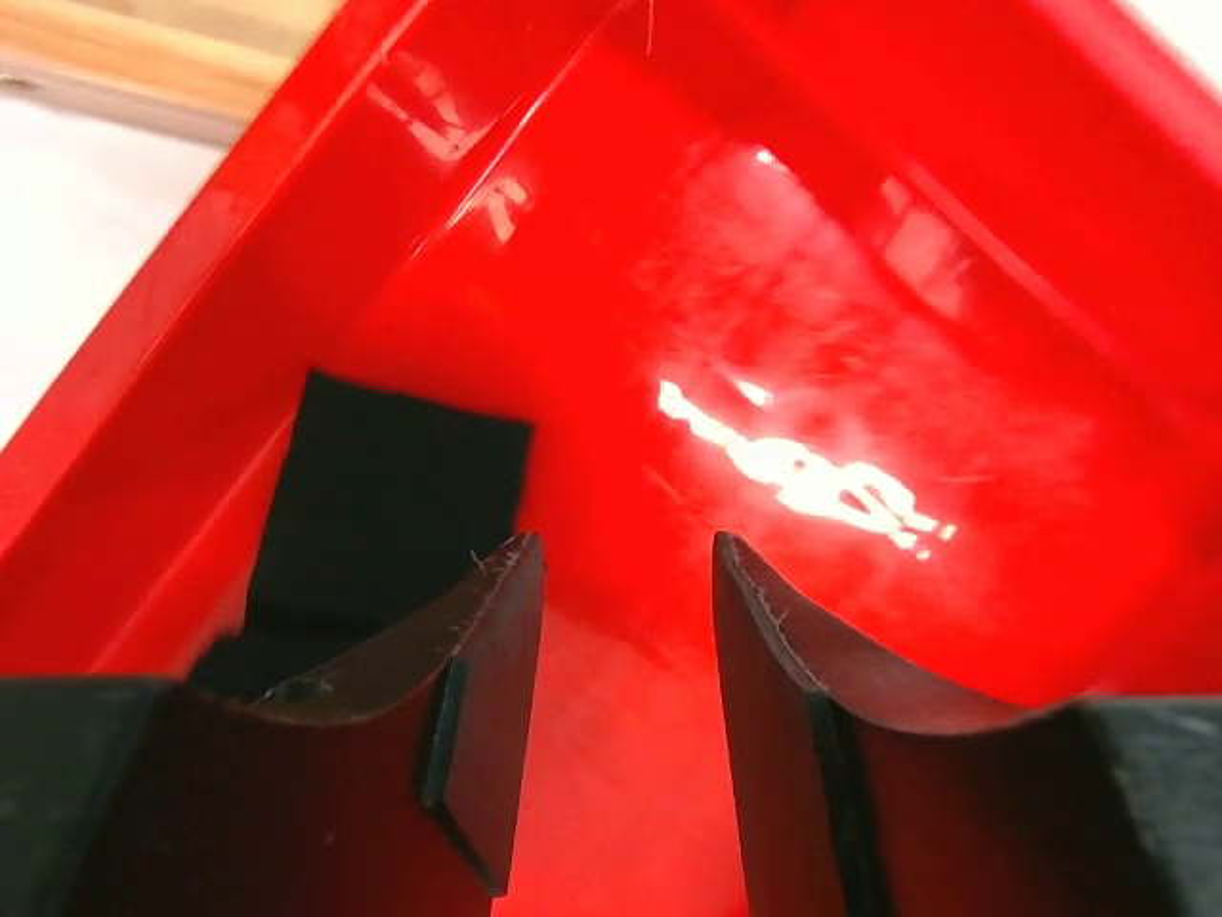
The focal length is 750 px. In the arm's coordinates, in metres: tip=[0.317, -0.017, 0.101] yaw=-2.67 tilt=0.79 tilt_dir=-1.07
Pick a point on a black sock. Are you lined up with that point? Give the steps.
Black sock: at (392, 486)
Going straight down, the gripper lands at: (639, 501)
Error right in the image ≈ -0.072 m
Error up in the image ≈ 0.005 m
Image right, in the arm's axes = (cos(yaw), sin(yaw)) = (cos(-2.67), sin(-2.67)) = (-0.891, -0.454)
Image up, in the arm's axes = (-sin(yaw), cos(yaw)) = (0.454, -0.891)
Move = error right × image right + error up × image up = -0.072 × (-0.891, -0.454) + 0.005 × (0.454, -0.891) = (0.066, 0.028) m
Goal = tip + move = (0.317, -0.017) + (0.066, 0.028) = (0.383, 0.011) m
Distance to move = √(0.066² + 0.028²) = 0.072 m
Lined up (within 0.02 m)? 0.072 ≥ 0.02, so no
